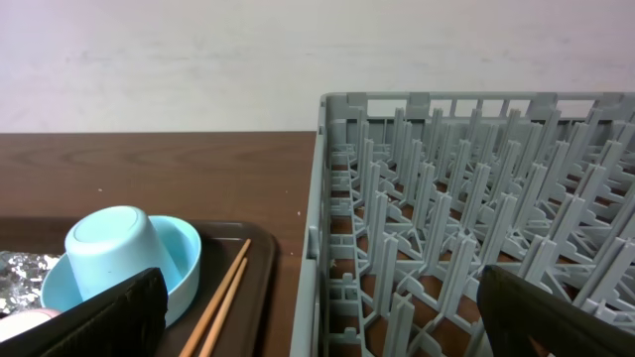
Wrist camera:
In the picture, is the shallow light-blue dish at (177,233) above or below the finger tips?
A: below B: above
B
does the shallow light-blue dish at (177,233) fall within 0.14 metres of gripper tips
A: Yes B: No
B
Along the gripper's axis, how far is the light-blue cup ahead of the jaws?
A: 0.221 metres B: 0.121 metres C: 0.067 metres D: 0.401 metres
B
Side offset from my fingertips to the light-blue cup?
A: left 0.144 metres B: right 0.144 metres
A
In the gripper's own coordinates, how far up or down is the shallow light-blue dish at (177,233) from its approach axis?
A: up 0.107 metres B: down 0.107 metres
B
